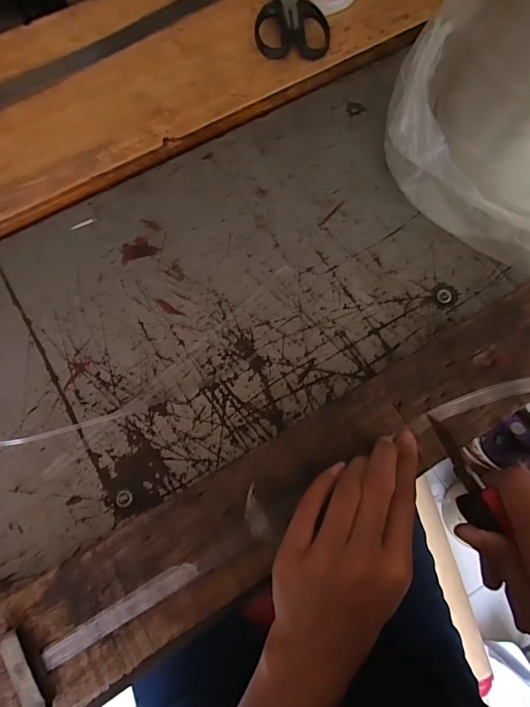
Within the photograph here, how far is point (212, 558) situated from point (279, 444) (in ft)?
0.252

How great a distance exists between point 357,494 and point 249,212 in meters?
0.258

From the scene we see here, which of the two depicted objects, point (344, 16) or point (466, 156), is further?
point (344, 16)

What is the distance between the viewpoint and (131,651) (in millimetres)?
224

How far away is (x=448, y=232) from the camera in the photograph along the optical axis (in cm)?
36.8

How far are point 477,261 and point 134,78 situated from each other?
1.211 feet

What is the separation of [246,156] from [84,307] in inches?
8.14

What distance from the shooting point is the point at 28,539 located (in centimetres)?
27.9

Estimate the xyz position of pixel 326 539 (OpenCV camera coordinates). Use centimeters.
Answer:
(3.3, 10.0, 22.2)

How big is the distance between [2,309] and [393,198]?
1.165 feet

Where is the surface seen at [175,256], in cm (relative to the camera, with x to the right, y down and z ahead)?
(-7.8, -8.4, 35.1)

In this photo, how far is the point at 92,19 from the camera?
417 mm

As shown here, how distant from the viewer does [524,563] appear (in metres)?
0.210

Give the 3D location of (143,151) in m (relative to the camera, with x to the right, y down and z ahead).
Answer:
(-0.113, -0.187, 0.373)

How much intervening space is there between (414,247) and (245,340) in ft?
0.565

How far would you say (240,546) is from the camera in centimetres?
24.3

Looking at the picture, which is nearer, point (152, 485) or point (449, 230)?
point (152, 485)

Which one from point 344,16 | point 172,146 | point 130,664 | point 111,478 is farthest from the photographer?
point 344,16

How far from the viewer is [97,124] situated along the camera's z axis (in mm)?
377

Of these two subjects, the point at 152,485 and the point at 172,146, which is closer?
the point at 152,485

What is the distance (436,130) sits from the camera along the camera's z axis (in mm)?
334

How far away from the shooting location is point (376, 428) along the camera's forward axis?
26.8 cm

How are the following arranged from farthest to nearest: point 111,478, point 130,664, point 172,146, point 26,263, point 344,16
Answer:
1. point 344,16
2. point 172,146
3. point 26,263
4. point 111,478
5. point 130,664
